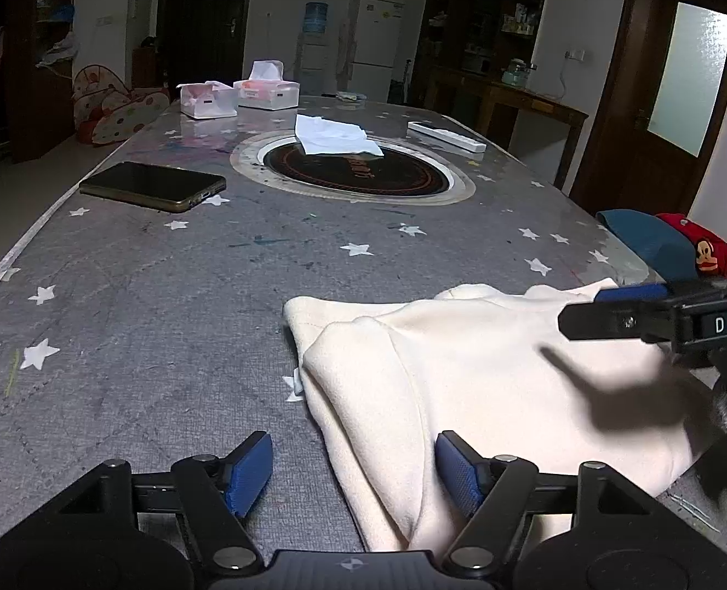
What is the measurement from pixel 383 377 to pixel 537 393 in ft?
0.266

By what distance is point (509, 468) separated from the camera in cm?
9.3

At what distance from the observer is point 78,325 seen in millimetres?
200

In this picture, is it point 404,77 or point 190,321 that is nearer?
point 190,321

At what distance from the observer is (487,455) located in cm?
15.2

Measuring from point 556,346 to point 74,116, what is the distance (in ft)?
13.983

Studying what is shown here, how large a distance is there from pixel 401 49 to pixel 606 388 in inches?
196.34

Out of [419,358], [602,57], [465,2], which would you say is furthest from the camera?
[465,2]

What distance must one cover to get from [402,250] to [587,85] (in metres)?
2.616

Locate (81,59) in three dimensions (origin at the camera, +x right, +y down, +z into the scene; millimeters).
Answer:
(-2632, -2372, 2704)

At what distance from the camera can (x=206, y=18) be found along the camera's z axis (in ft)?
11.679

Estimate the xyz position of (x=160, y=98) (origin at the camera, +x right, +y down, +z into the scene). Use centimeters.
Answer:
(-161.9, -165.6, 275.7)

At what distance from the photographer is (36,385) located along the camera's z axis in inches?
6.24

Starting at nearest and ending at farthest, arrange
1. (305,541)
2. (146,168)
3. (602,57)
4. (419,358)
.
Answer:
(305,541), (419,358), (146,168), (602,57)

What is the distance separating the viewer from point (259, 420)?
17.2cm

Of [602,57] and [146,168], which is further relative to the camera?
[602,57]

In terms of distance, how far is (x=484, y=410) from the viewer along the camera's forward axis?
171 millimetres

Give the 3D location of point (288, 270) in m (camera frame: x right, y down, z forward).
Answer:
(-0.051, -0.017, 0.275)

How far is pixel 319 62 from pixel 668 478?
4958 mm

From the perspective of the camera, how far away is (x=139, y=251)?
27.3cm

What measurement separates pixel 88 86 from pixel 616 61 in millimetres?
4228

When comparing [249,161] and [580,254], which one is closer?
[580,254]

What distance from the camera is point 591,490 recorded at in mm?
73
